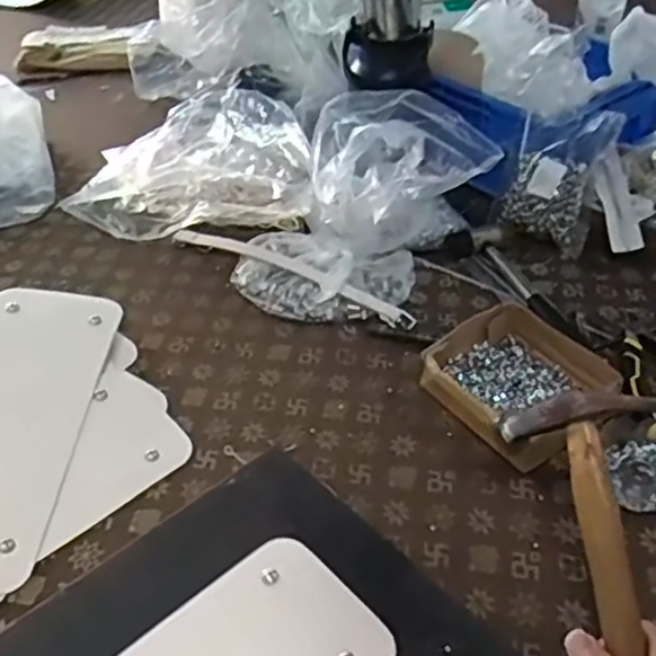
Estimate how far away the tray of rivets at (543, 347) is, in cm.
65.8
